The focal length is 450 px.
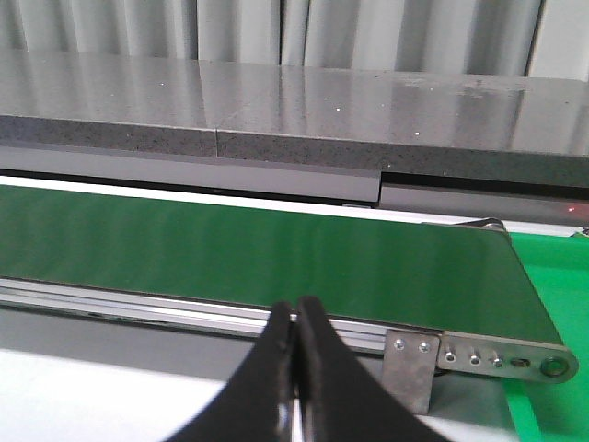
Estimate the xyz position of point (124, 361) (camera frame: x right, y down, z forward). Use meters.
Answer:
(-0.131, 0.119, 0.359)

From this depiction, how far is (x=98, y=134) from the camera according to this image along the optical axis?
0.635m

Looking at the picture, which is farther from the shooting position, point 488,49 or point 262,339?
point 488,49

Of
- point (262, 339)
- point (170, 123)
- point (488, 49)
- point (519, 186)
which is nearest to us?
point (262, 339)

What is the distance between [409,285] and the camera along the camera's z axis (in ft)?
1.108

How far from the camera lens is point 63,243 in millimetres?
379

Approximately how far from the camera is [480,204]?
602mm

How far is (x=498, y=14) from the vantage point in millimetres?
1103

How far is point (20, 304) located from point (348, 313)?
24.3 cm

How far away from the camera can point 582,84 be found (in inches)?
40.53

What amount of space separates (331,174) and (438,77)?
1.925ft

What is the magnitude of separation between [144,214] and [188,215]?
0.139ft

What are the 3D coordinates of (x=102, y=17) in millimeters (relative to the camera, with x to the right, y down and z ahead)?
(-528, -538, 1279)

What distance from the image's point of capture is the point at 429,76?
1067mm

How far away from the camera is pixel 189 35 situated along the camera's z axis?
4.079ft

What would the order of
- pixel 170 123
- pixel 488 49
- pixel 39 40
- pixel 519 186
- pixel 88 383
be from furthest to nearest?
pixel 39 40
pixel 488 49
pixel 170 123
pixel 519 186
pixel 88 383

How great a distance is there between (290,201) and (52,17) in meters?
1.095

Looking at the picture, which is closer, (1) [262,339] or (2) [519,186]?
(1) [262,339]

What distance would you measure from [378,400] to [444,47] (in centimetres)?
123.2

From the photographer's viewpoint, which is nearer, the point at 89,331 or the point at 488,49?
the point at 89,331

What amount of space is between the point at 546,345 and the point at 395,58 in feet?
3.281

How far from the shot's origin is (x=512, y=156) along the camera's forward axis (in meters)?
0.551

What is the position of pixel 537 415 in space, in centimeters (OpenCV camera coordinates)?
(17.0, 14.2, 31.7)
